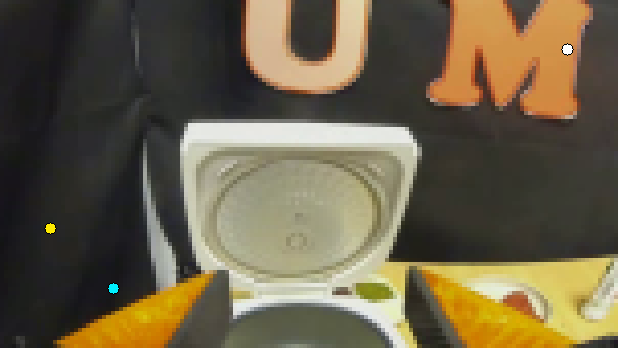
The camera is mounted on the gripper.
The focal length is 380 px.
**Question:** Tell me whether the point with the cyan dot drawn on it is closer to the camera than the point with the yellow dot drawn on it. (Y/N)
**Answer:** N

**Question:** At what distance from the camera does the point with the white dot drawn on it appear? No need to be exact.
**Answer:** 59 centimeters

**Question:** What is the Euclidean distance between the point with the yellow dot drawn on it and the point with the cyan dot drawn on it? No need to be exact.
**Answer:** 33 centimeters

